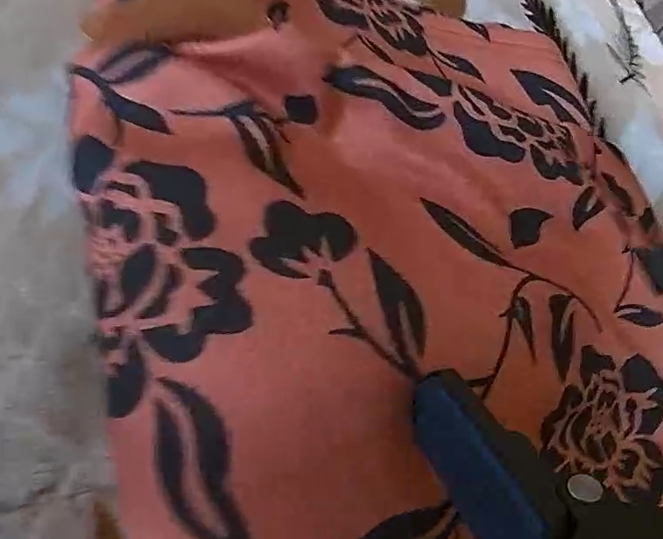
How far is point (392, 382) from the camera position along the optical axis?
0.123 m

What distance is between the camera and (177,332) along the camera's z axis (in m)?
0.109

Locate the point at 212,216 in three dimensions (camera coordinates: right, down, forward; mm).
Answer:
(-27, -12, 122)

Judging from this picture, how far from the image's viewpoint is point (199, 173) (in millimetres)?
126

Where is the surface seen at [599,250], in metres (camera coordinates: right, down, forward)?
(0.105, -0.005, 0.190)

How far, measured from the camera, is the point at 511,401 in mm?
145

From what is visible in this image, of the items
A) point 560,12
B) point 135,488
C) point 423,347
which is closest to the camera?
point 135,488

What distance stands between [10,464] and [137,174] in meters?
0.084

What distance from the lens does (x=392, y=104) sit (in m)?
0.174

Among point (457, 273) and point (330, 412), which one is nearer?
point (330, 412)

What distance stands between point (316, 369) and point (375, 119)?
9.0 centimetres

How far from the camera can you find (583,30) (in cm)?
32.7

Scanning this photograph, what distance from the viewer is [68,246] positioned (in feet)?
0.475

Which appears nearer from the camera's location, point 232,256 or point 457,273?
point 232,256

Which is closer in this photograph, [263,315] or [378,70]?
[263,315]

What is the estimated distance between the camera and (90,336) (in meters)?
0.140

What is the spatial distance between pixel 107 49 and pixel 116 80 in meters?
0.012

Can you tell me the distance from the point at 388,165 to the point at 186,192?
0.068m

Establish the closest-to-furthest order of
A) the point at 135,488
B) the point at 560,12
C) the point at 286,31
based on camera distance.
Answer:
1. the point at 135,488
2. the point at 286,31
3. the point at 560,12

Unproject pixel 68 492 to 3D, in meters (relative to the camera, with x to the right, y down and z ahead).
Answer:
(-0.065, 0.061, 0.121)

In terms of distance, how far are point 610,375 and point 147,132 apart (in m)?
0.172

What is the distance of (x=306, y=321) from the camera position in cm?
11.8

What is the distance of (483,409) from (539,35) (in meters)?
0.243
